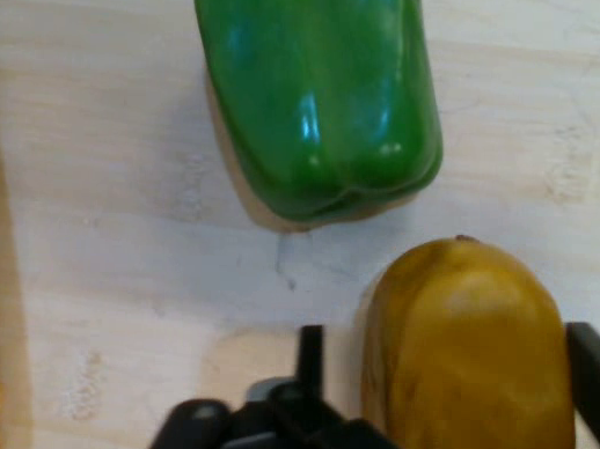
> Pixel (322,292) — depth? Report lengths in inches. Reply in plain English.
The range from the camera to pixel (322,292) is 9.0 in.
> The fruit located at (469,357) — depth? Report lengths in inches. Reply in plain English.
The range from the camera to the fruit located at (469,357) is 6.5 in.
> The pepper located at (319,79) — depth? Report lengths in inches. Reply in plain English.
The range from the camera to the pepper located at (319,79) is 6.8 in.
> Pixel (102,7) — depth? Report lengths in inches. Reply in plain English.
The range from the camera to pixel (102,7) is 10.0 in.
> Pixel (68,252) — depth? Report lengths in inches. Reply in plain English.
The range from the camera to pixel (68,252) is 9.6 in.
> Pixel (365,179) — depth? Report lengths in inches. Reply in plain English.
The range from the camera to pixel (365,179) is 7.0 in.
